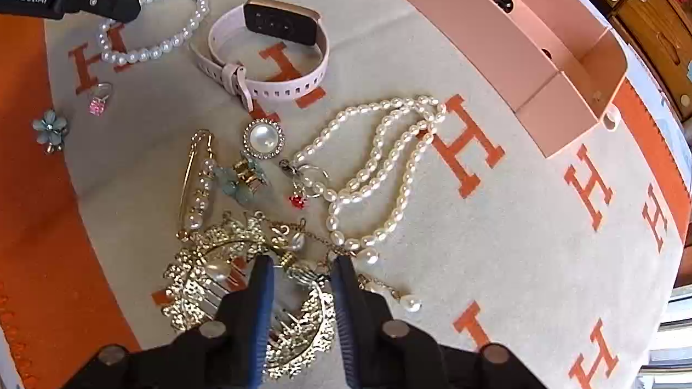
1. If something struck the pink tray @ (x=492, y=30) on its left as seen in the photo, would the pink tray @ (x=492, y=30) move toward the middle or the edge of the frame?
1) the edge 2) the middle
1) the edge
2. Is the left half of the image free of the blue flower @ (x=51, y=125)?
1) no 2) yes
1) no
3. If you slide a card upward over the picture from the bottom, which of the blue flower @ (x=51, y=125) or the pink watch @ (x=278, y=18) disappears later?
1) the blue flower 2) the pink watch
2) the pink watch
4. Spin the picture a full turn in its own plane. Which side of the blue flower @ (x=51, y=125) is the pearl pin @ (x=202, y=177) on then, right or left?
1) right 2) left
1) right
